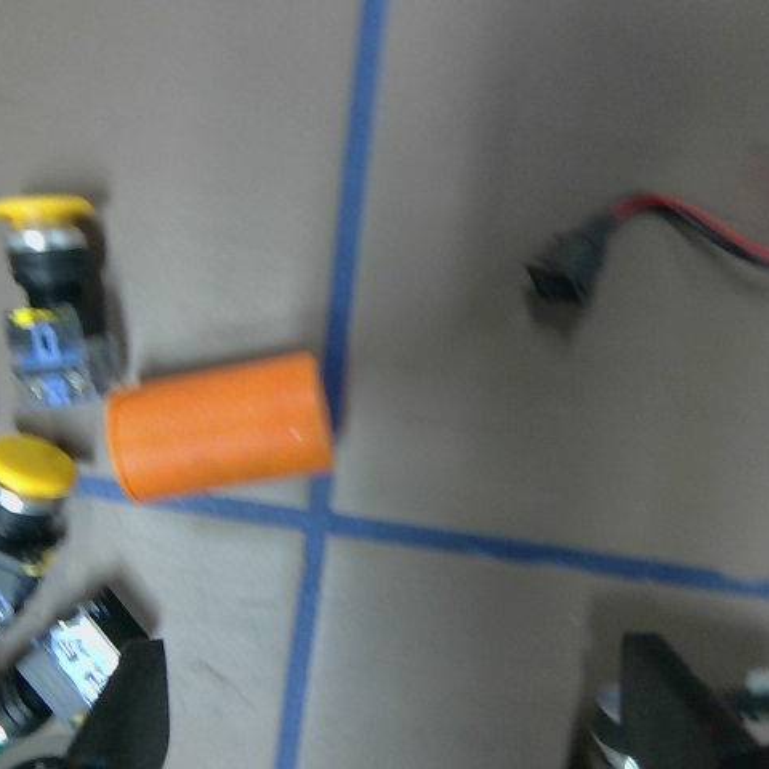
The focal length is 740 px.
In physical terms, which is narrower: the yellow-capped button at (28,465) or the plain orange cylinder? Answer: the yellow-capped button
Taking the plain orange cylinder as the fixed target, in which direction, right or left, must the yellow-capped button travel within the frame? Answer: right
